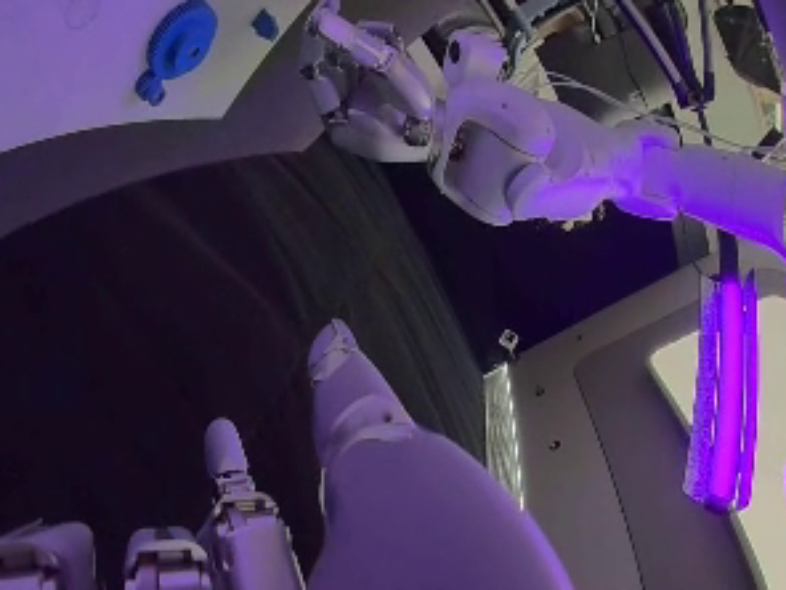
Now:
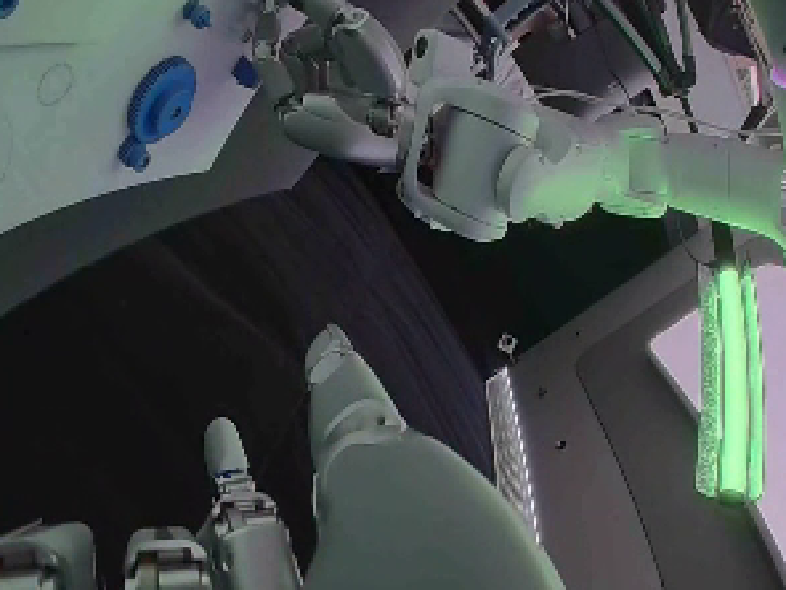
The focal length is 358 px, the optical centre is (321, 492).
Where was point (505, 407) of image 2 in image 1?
[502, 403]
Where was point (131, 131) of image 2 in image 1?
[149, 66]
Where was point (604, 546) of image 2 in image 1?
[589, 548]
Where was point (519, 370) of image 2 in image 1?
[518, 368]
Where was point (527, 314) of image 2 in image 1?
[529, 310]
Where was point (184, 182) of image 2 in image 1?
[196, 126]
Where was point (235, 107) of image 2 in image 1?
[251, 58]
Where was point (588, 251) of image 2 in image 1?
[596, 258]
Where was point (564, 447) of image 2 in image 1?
[557, 448]
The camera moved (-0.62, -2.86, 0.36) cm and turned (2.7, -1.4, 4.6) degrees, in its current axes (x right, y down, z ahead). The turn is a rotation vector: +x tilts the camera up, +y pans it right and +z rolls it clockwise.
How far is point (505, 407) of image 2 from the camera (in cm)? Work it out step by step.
Same point in image 1: (502, 403)
Lens distortion: too large to triangulate
Estimated depth ≈ 250.8 cm
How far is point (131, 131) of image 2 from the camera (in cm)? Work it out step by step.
Same point in image 1: (149, 66)
Lens distortion: too large to triangulate
Estimated depth ≈ 19.6 cm
